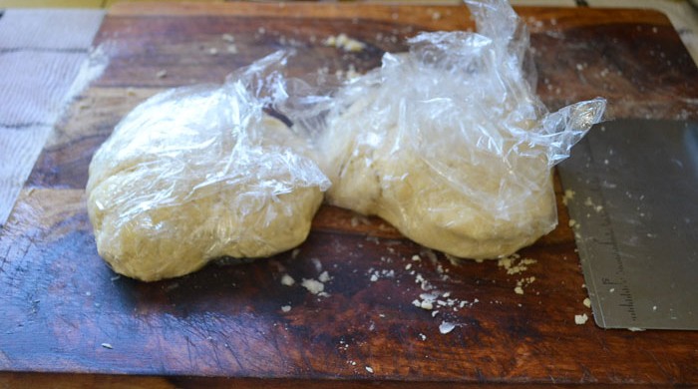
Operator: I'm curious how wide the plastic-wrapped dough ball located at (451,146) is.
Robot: 13.5cm.
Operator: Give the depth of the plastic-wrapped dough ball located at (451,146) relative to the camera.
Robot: 52.5cm.
